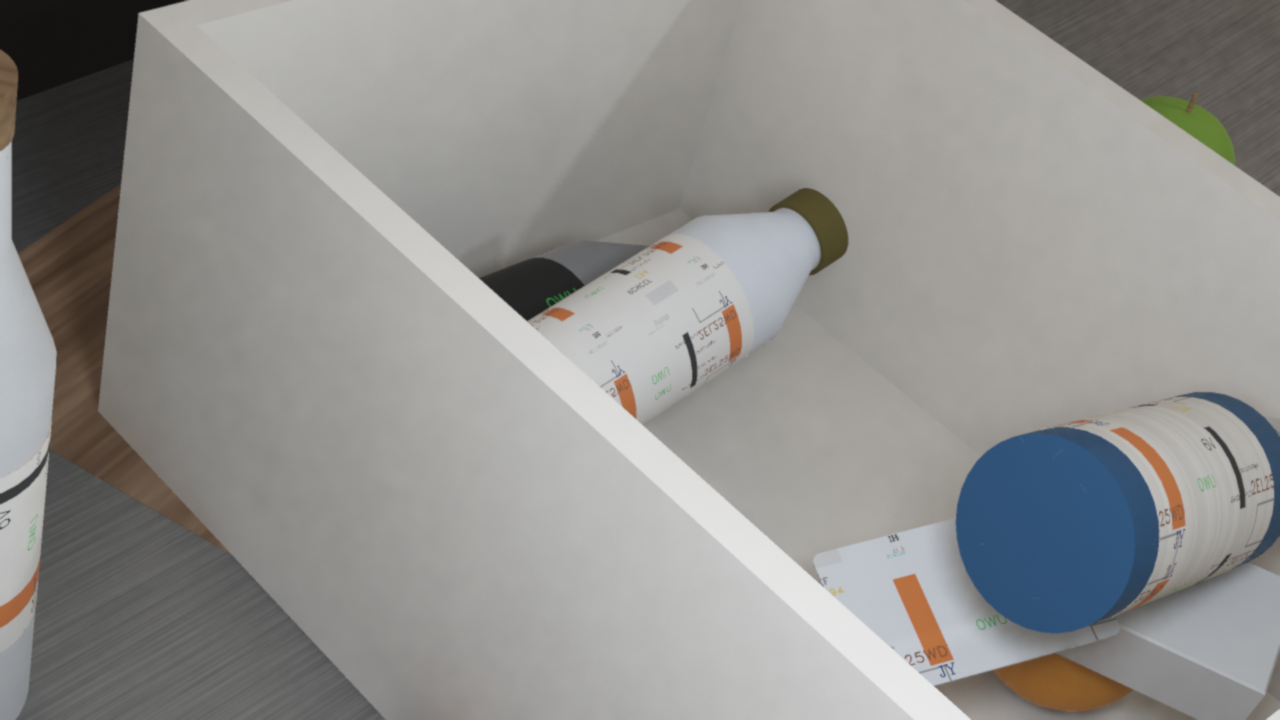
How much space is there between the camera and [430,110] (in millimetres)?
809

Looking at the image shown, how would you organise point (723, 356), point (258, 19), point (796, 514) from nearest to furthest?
1. point (258, 19)
2. point (723, 356)
3. point (796, 514)

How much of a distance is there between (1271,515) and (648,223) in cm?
35.4

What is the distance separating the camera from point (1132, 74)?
1.170 meters

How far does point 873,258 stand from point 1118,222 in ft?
0.402

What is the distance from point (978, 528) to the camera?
0.645m

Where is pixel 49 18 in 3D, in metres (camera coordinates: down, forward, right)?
(-0.195, 1.269, -0.337)

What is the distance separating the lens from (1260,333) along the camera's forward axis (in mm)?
780

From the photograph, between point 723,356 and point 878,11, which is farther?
point 878,11

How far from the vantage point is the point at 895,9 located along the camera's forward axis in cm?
85.2

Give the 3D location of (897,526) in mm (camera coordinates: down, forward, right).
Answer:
(64, 850, 98)

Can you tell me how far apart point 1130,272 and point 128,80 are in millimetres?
435

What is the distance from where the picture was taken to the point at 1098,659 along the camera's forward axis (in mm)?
726

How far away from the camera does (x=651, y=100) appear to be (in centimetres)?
90.7

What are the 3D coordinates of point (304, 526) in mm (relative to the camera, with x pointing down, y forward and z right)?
(54, 723, -109)

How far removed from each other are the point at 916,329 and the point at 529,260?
0.549 ft

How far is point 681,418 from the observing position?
0.869m

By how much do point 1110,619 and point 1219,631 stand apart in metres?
0.037

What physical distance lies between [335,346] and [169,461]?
129 millimetres

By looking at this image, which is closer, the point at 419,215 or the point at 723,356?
the point at 723,356

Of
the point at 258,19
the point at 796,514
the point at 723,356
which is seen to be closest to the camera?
the point at 258,19

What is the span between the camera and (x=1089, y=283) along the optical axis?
2.713ft

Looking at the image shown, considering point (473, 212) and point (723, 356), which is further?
point (473, 212)
